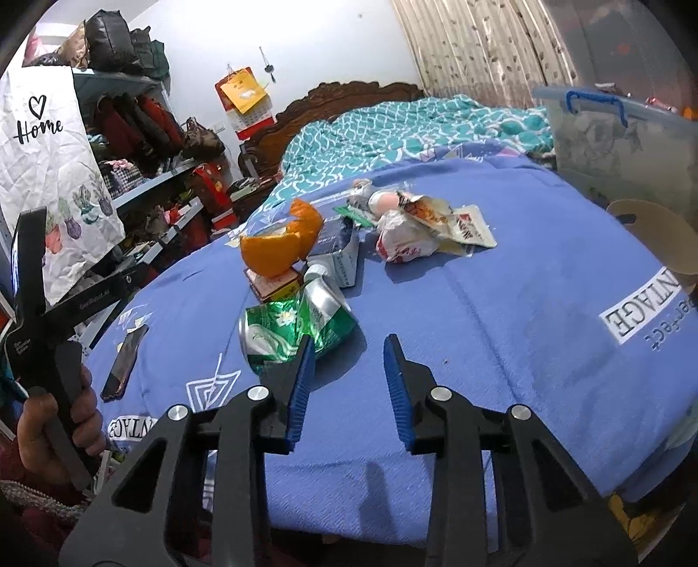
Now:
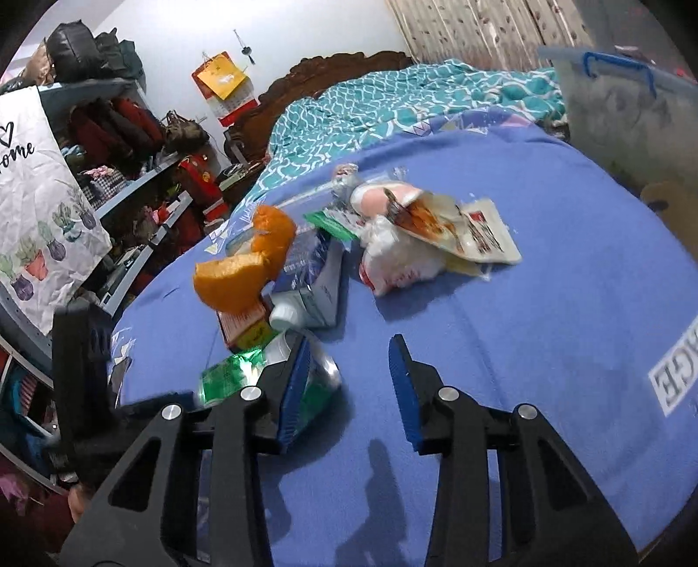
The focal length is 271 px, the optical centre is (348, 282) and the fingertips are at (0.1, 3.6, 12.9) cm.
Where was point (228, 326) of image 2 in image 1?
[262, 288]
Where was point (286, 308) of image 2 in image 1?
[320, 266]
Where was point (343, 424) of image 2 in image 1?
[357, 352]
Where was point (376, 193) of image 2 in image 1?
[390, 196]
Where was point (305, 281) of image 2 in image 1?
[336, 247]
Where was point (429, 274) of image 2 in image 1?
[426, 252]
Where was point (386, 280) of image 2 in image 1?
[396, 250]
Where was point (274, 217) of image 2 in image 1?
[308, 208]
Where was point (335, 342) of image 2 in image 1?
[353, 297]
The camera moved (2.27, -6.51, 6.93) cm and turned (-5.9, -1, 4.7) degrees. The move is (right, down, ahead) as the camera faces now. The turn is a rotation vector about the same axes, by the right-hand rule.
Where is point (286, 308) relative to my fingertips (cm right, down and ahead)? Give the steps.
In image 1: (320, 266)
Lens distortion: small
Without the rotation = (320, 266) rotated by (5.9, 1, -4.7) degrees = (322, 240)
Disparity in y = 240 − 308 = -68 px
Pixels from centre = 240 − 282 = -42 px
Depth = (focal length × move down − pixels from centre × move ahead) / disparity = (271 × (-6.51) − (-42) × 6.93) / (-68) = (-1764.21 − (-291.06)) / (-68) = -1473.15 / (-68) = 21.7 cm
Right of the camera = (x − centre x) × depth / focal length = (286 − 348) × 21.7 / 271 = -5.0 cm
Down from the camera = (y − centre y) × depth / focal length = (308 − 282) × 21.7 / 271 = 2.1 cm
Offset = (right, down, depth) − fingertips = (-5.0, 2.1, 21.7) − (0.1, 3.6, 12.9) = (-5.1, -1.5, 8.8) cm
Would closing now pinch that exact spot? no
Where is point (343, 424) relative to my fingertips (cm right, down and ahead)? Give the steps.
In image 1: (357, 352)
Lens distortion: too large to triangulate
Estimated depth ≈ 16.7 cm
Right of the camera ≈ -0.4 cm
Down from the camera ≈ 9.8 cm
Offset = (right, down, depth) − fingertips = (-0.4, 9.8, 16.7) − (0.1, 3.6, 12.9) = (-0.5, 6.2, 3.8) cm
Would closing now pinch that exact spot? no
